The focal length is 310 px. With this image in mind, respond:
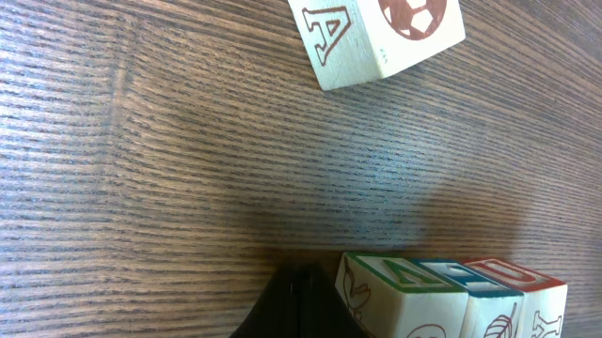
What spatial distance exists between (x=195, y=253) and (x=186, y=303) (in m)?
0.015

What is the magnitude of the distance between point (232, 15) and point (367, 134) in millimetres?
56

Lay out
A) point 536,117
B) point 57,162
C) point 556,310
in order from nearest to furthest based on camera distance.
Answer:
point 57,162
point 556,310
point 536,117

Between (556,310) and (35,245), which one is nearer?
(35,245)

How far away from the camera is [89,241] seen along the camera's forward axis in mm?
75

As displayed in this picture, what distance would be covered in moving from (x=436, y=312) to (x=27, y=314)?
4.12 inches

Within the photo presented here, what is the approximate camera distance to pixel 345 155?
10.3 cm

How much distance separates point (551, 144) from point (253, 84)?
15.7 cm

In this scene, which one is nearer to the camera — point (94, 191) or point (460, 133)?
point (94, 191)

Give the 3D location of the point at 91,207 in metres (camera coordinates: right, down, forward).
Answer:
(-0.051, 0.009, 0.074)

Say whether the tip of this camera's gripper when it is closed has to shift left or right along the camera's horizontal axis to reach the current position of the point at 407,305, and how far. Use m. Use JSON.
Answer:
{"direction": "right", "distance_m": 0.030}

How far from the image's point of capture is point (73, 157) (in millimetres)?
71

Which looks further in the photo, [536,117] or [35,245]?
[536,117]

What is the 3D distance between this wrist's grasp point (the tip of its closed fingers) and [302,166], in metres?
0.035

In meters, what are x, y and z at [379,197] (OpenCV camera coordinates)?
(0.028, 0.010, 0.111)

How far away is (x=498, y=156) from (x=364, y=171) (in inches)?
2.91

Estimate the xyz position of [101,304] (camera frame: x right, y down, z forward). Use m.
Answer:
(-0.052, 0.035, 0.078)

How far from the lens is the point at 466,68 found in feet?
0.398

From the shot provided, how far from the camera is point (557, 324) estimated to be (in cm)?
11.8

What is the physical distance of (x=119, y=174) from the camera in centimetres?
7.6

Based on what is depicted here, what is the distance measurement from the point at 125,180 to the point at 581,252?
9.61 inches

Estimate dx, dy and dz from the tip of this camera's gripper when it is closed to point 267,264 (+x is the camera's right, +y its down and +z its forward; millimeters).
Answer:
(-10, -4, 1)

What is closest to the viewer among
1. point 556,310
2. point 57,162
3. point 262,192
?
point 57,162

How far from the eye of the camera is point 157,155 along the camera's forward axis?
0.258ft

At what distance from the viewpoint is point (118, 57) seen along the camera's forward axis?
0.072 m

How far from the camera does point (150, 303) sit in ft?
0.272

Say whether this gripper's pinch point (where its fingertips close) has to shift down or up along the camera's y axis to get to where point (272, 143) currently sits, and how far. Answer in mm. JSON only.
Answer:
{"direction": "up", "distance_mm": 41}
